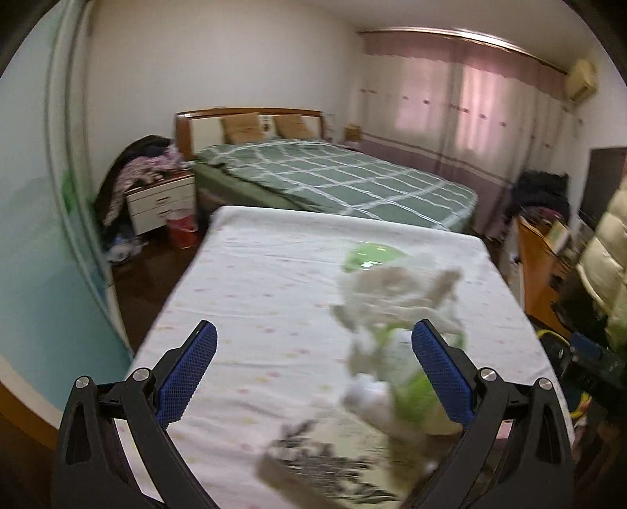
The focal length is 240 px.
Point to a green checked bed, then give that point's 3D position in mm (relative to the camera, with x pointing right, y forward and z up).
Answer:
(334, 175), at (160, 1614, 575)

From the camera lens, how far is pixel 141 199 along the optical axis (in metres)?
1.465

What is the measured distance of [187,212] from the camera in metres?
1.778

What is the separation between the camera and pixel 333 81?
2.738 metres

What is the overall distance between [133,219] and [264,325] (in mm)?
1827

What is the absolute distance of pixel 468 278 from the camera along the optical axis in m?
0.400

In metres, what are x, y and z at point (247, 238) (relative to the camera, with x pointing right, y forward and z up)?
(-0.121, 0.448, 0.038)

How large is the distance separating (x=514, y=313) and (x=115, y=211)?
2.208 meters

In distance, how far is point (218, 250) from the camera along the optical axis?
0.411 meters

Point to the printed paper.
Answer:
(314,469)

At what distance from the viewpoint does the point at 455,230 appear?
110.1cm

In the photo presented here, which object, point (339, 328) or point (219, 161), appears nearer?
point (339, 328)

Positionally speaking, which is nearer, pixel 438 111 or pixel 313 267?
pixel 313 267

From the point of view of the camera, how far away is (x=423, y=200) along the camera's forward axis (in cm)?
136.4

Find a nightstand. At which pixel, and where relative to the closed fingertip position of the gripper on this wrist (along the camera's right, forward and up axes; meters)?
(160,199), offset (-1.184, 1.458, 0.500)

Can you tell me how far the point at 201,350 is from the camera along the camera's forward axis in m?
0.090

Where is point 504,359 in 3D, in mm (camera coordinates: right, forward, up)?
(282, 243, -148)

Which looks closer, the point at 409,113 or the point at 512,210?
the point at 512,210

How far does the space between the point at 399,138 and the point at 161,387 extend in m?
3.522

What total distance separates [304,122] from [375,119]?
1.172m
